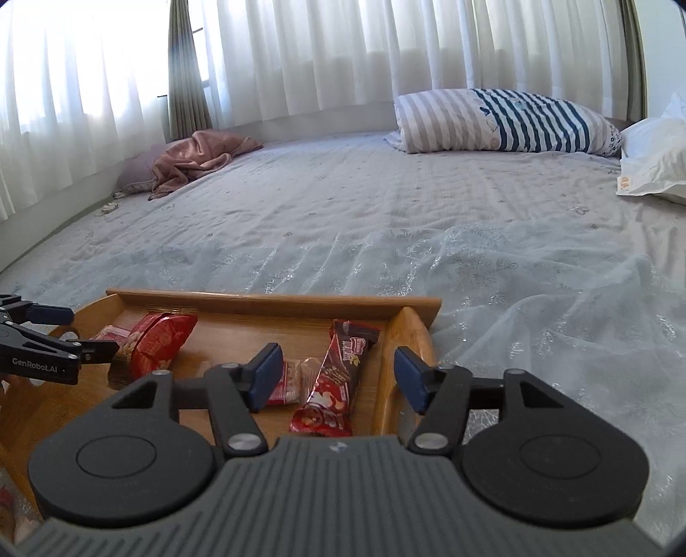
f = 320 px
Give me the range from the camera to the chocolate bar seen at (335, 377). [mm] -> Around 188 millimetres.
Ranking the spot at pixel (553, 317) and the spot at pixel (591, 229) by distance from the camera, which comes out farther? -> The spot at pixel (591, 229), by depth.
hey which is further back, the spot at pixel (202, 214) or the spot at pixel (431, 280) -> The spot at pixel (202, 214) is more distant.
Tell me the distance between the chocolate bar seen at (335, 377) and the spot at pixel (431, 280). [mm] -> Close to 141 millimetres.
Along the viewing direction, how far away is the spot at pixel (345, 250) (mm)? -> 371 millimetres.
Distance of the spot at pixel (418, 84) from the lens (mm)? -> I'd say 1241 millimetres.
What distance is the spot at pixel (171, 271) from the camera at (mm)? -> Around 385 millimetres.
